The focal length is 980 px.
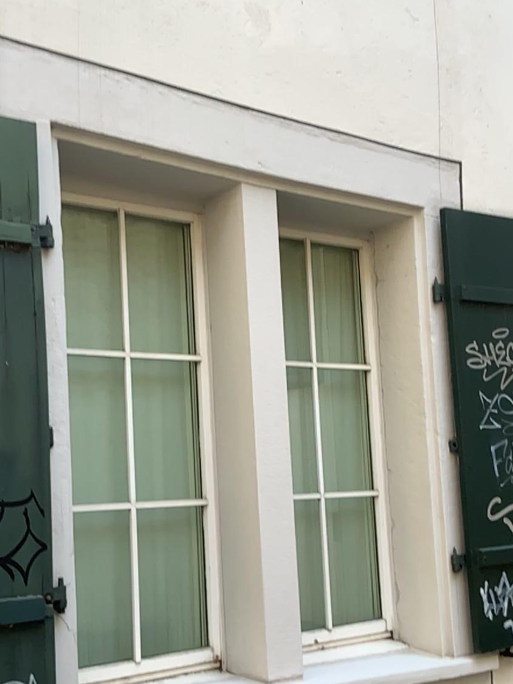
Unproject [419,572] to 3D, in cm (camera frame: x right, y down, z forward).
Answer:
(62, 88, 370)

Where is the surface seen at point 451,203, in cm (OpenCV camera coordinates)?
(77, -54, 390)

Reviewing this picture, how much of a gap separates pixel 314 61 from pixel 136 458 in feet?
5.06

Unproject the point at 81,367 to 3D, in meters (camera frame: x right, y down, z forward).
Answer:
(-0.55, 0.08, 3.08)

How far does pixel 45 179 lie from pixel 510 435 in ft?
6.86

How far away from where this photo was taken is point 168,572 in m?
3.27

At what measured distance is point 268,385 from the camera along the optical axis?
128 inches

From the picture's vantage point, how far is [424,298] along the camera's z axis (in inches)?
147

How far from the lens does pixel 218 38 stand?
10.7ft

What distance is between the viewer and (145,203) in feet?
10.9

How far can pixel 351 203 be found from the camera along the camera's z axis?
364 centimetres

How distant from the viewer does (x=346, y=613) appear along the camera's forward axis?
3.70 metres

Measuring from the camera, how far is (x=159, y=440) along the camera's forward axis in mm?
3313

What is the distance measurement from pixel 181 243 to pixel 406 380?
1.03m

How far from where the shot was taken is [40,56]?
284 cm

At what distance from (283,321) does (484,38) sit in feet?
5.09
